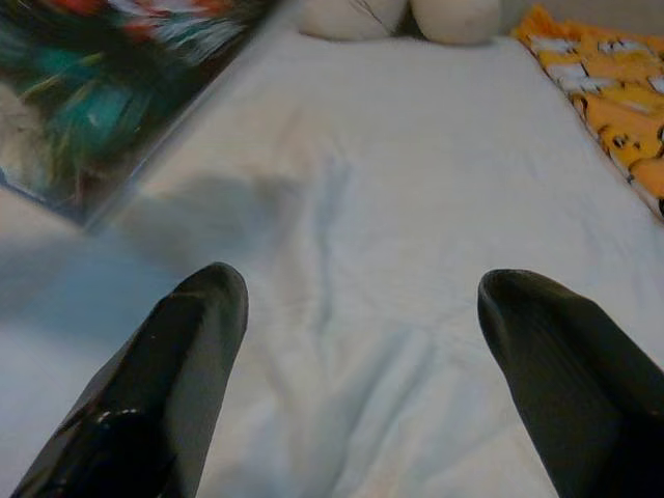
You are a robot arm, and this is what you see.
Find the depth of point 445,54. ~0.843 m.
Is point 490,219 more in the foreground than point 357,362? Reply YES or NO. NO.
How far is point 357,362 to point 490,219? ~0.200 m.
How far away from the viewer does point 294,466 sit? ~0.188 m.
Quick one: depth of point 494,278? ~0.097 m.
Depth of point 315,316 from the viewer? ~0.256 m.
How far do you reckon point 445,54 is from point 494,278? ~0.864 m.
